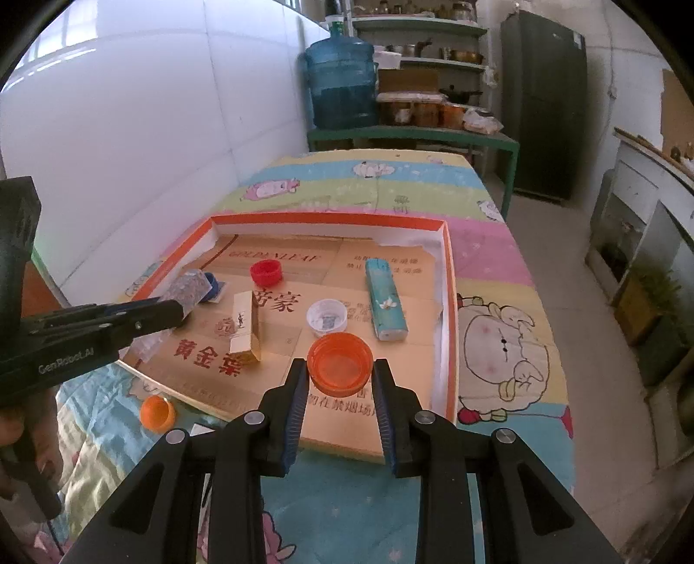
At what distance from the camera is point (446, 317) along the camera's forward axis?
0.19 metres

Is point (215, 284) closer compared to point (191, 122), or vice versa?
point (215, 284)

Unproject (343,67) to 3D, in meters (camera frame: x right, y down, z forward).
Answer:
(0.004, -0.835, 0.705)

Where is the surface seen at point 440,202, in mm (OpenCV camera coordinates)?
(145, -138, 357)

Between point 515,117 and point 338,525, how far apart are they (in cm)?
214.3

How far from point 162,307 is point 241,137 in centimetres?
53.8

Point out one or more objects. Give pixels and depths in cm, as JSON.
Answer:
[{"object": "orange cap", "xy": [341, 364], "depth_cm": 12.2}]

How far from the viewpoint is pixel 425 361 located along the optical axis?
178mm

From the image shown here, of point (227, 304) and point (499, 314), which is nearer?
point (499, 314)

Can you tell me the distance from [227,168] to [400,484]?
1.962 ft

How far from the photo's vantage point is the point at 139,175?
0.28 meters

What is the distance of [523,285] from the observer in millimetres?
224

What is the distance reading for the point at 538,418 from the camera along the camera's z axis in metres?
0.13

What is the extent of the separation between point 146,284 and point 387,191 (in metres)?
0.36

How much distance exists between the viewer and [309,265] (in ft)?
0.88

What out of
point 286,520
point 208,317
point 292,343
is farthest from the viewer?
point 208,317

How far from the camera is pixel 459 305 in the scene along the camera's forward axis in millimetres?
215

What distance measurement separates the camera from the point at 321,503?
0.12 meters
